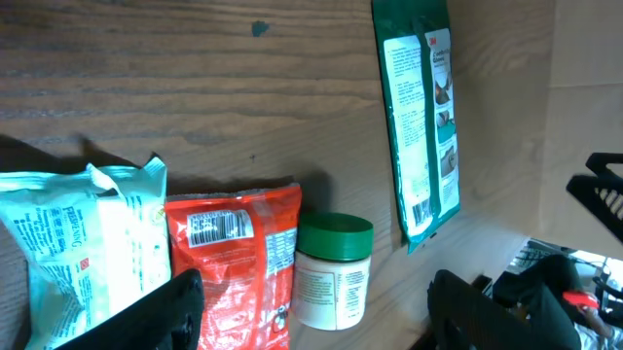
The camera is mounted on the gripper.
(1) If a depth cutoff kept only the closer of the green glove pack at column 412, row 22 and the white barcode label at column 224, row 225, would the green glove pack at column 412, row 22 be cut out?
Solution: yes
(2) To crop this photo so the pale green wipes pack at column 83, row 219 is cut out but the green glove pack at column 412, row 22 stays in, which side should be trimmed: right or left?
Solution: left
(3) A robot must accept the correct claim about distance to the camera. Which does it accept: the white barcode label at column 224, row 225 is nearer or the green glove pack at column 412, row 22 is nearer?
Solution: the white barcode label is nearer
(4) To tow the pale green wipes pack at column 83, row 219 over to the white barcode label at column 224, row 225, which way should the robot drag it, left or right?
Solution: right
(5) With columns numbered from the right edge, is the column shift that would bring the green glove pack at column 412, row 22 to the centre negative or positive?
Solution: positive
